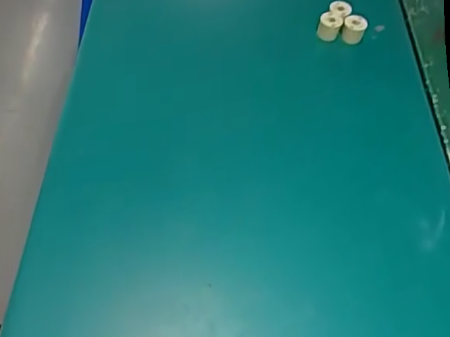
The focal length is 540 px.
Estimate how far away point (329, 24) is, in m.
0.49
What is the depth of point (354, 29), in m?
0.49
